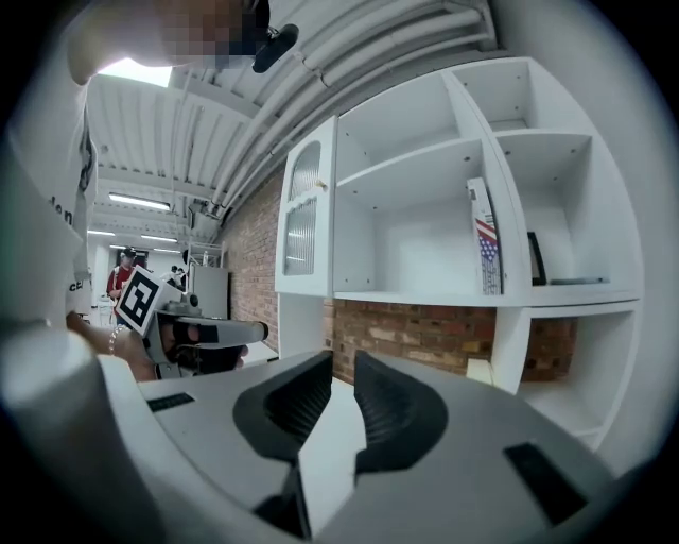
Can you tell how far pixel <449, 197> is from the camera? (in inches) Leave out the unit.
17.1
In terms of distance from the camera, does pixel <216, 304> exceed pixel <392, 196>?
yes
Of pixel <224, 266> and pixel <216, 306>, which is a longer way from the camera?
pixel <224, 266>
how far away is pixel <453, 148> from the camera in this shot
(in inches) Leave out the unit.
9.7
